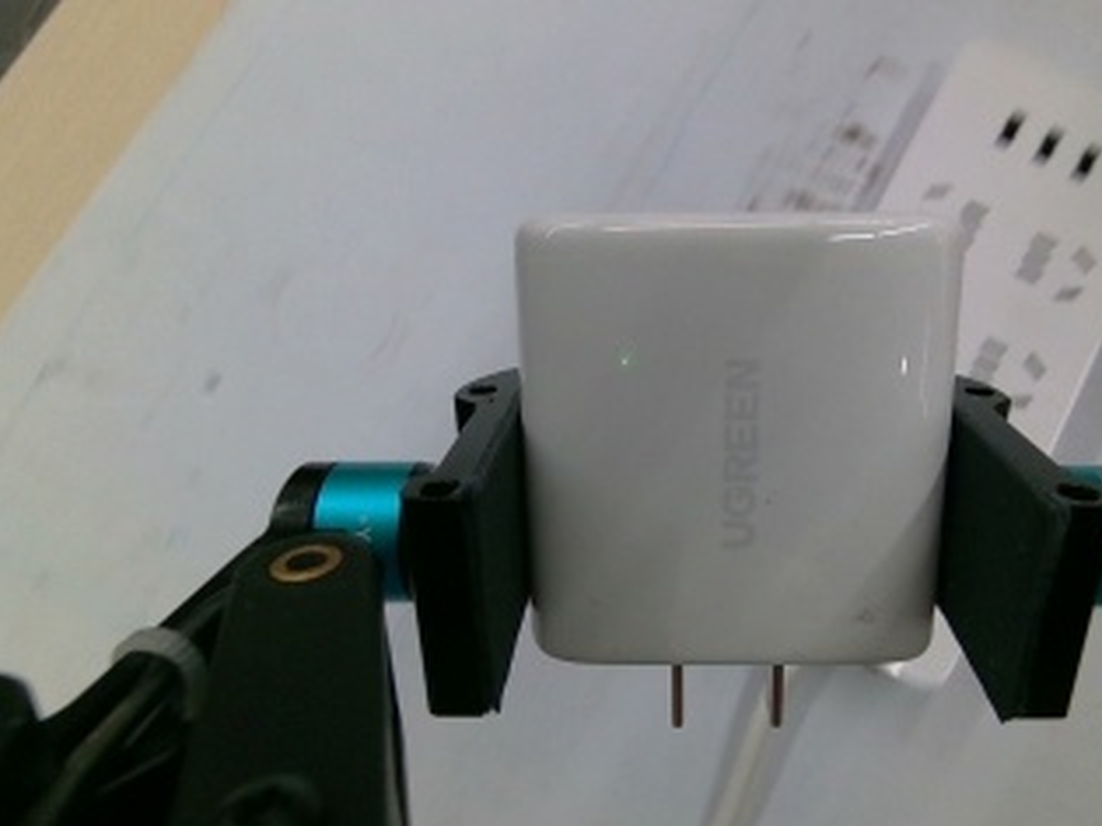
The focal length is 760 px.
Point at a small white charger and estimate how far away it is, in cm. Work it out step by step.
Position in the image: (739, 341)
Endpoints: (739, 218), (739, 663)
Size in the image = 663 − 218 = 445 px
Physical size ≈ 5.3 cm
Depth = focal length × physical size / size in the image = 760 × 5.3 / 445 = 9.1 cm
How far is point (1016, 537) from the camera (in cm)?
7.5
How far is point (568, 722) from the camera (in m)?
0.260
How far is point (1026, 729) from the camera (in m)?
0.254
